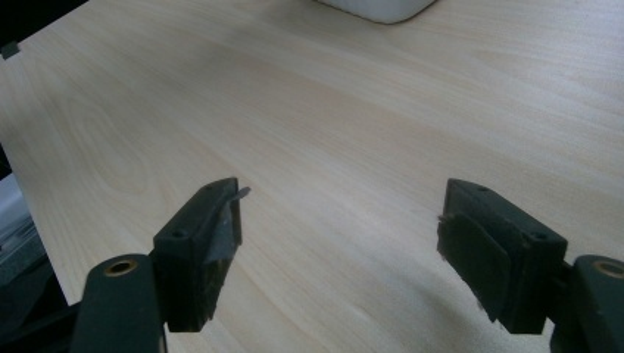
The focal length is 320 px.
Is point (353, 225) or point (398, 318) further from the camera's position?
point (353, 225)

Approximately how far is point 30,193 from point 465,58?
312 mm

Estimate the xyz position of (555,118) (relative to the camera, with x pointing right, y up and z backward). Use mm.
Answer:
(120, 29, -156)

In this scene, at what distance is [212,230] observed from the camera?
0.257 feet

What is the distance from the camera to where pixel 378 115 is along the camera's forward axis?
0.613ft

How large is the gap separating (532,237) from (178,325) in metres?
0.08

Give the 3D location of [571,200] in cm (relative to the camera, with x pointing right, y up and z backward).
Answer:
(10.9, -1.0, -13.2)

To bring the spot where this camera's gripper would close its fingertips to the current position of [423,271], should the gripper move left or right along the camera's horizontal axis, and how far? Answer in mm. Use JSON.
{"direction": "right", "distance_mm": 37}

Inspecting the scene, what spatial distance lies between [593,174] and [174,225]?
16.5cm

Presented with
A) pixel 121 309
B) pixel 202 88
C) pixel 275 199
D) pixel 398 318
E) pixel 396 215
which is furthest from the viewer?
pixel 202 88

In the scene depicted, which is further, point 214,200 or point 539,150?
point 539,150

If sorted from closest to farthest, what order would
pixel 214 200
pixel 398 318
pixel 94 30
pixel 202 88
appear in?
pixel 214 200, pixel 398 318, pixel 202 88, pixel 94 30

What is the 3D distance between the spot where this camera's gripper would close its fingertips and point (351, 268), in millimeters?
44

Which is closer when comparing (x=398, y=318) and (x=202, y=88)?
(x=398, y=318)

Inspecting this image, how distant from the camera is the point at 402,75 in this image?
201 millimetres

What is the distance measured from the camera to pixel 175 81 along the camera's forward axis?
26.6 centimetres

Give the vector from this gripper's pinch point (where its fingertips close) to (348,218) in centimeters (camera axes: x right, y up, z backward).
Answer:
(0.9, -1.4, -4.2)

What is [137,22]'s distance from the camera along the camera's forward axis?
1.183 ft

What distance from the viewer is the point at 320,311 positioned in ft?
0.44

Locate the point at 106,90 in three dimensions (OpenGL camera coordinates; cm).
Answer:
(-18.6, 7.8, -28.9)

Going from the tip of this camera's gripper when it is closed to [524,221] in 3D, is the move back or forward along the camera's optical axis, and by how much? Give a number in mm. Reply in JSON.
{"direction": "back", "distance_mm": 44}

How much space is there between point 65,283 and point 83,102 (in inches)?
7.22

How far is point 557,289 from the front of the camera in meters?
0.06

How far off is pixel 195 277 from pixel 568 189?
152mm

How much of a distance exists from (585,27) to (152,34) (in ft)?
1.19

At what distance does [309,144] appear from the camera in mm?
187

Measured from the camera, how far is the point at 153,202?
0.19 m
